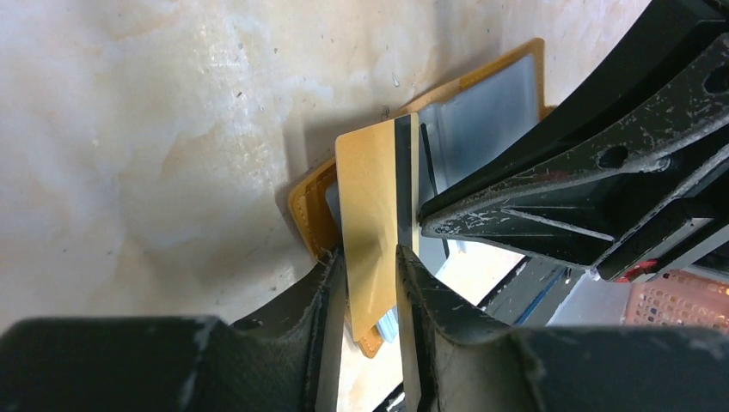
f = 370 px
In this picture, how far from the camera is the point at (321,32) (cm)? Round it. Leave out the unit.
13
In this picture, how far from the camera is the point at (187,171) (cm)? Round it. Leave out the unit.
11
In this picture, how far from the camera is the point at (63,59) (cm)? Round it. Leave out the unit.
8
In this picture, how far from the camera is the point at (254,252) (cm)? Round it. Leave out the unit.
13
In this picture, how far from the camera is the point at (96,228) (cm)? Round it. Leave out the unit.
10
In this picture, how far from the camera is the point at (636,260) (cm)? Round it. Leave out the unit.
15
